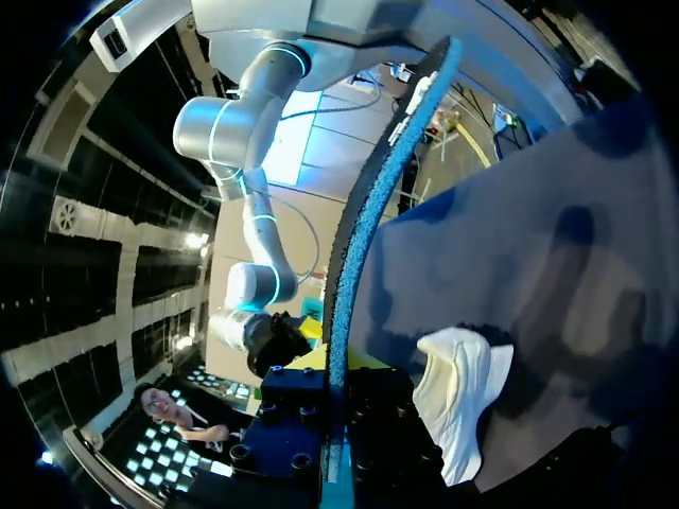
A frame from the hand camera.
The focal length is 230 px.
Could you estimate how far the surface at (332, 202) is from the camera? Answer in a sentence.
The camera is 2.2 metres from the surface at (332, 202).

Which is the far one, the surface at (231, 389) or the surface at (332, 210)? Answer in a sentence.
I think the surface at (231, 389).

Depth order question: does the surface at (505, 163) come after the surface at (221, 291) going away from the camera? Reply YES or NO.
NO

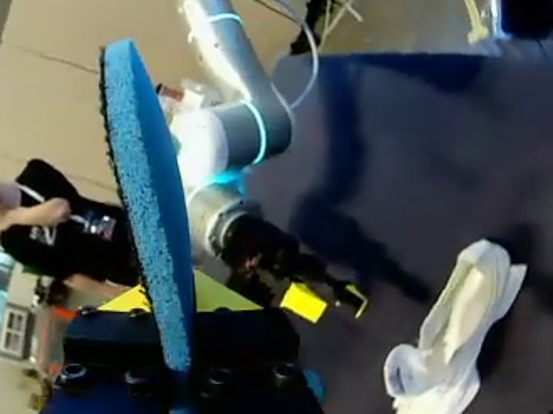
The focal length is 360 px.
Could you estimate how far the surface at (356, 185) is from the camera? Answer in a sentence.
The camera is 0.7 metres from the surface at (356, 185).

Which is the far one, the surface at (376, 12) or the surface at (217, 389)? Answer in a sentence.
I think the surface at (376, 12).

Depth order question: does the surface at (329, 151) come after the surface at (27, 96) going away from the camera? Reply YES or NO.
NO

